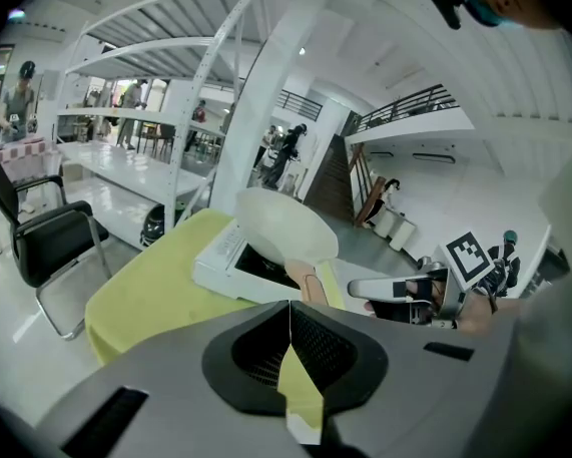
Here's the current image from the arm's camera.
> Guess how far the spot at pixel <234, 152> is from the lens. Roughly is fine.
approximately 1.01 m
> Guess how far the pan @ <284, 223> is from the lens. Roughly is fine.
approximately 0.50 m
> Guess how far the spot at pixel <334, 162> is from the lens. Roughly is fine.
approximately 3.94 m
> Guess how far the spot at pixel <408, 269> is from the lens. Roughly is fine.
approximately 2.14 m
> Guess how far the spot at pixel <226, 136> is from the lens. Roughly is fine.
approximately 0.95 m
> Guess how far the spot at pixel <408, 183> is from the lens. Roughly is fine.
approximately 2.92 m
